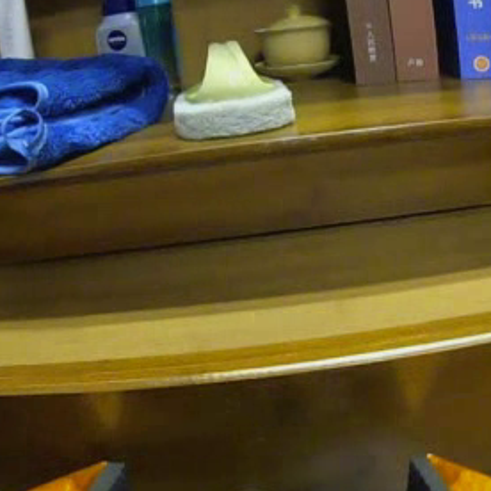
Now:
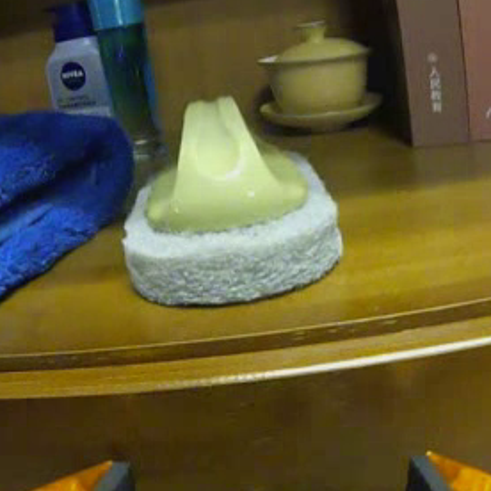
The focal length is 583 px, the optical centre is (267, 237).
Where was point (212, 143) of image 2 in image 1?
[225, 61]
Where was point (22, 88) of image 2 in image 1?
[76, 48]
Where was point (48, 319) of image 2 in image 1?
[129, 154]
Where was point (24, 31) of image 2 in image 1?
[75, 8]
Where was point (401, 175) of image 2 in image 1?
[341, 95]
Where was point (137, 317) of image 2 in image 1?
[178, 147]
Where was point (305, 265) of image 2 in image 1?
[274, 118]
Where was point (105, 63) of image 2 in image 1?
[143, 30]
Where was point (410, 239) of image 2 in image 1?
[333, 116]
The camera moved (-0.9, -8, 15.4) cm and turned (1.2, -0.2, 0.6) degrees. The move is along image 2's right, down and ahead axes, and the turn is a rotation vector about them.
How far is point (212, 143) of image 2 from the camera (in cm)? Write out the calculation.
Match in image 1: (225, 61)
Lens distortion: too large to triangulate
Depth ≈ 18.6 cm
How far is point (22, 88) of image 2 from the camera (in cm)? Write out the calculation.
Match in image 1: (76, 48)
Lens distortion: too large to triangulate
Depth ≈ 45.9 cm
